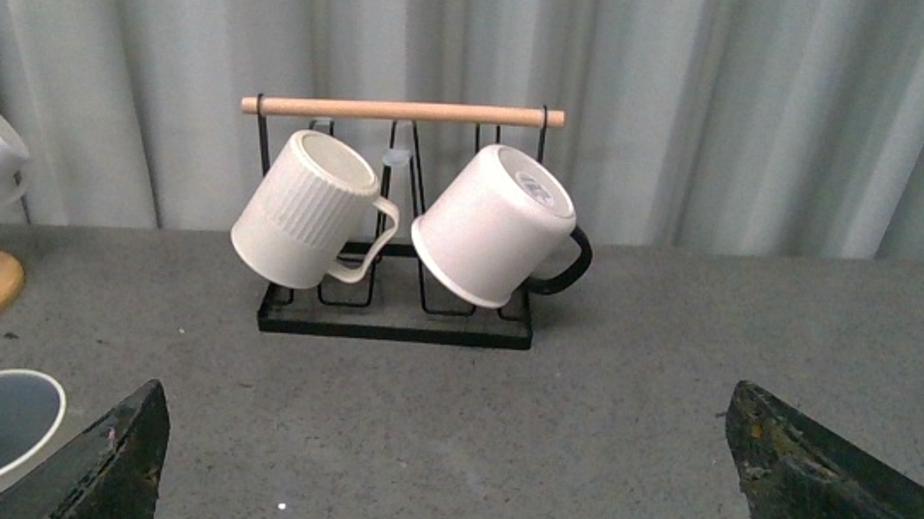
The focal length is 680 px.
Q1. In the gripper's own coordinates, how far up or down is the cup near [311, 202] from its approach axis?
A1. down: 14.6 cm

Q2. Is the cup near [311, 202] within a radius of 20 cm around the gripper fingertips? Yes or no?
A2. no

